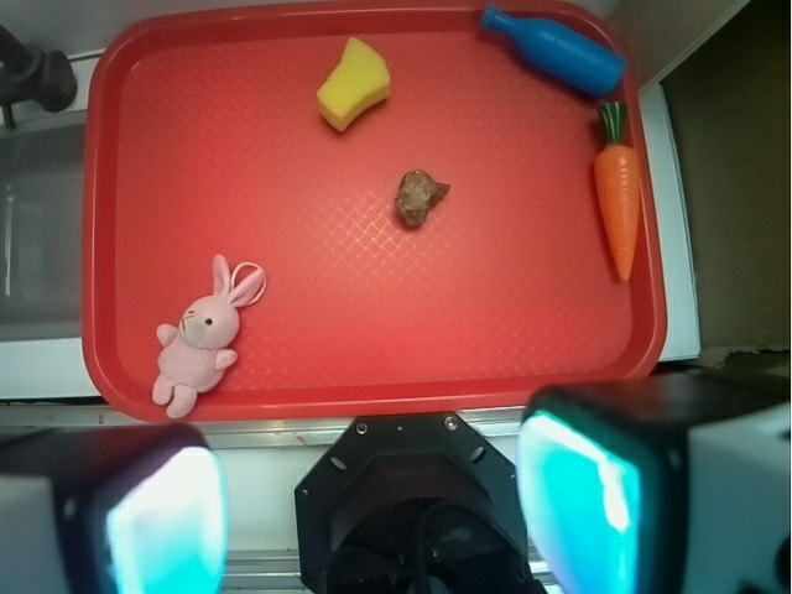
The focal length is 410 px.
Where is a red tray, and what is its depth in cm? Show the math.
Pixel: (370, 333)
Edge pixels: (83, 220), (652, 193)
Size in the image = sqrt((652 - 83)**2 + (220 - 193)**2) = 570 px
Actual size ~ 43.2 cm
Distance = focal length * actual size / size in the image = 410 * 43.2 / 570 = 31.1 cm
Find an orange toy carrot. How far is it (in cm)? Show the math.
Pixel: (616, 204)
Edge pixels: (610, 103), (626, 278)
Size in the image = sqrt((626 - 610)**2 + (278 - 103)**2) = 176 px
Actual size ~ 13.6 cm
Distance = focal length * actual size / size in the image = 410 * 13.6 / 176 = 31.7 cm
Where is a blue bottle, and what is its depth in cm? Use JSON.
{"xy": [556, 53], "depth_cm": 29.8}
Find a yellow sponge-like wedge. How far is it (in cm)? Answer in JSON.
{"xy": [353, 82], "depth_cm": 30.0}
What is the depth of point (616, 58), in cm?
29.3
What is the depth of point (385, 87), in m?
0.302
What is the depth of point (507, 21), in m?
0.304
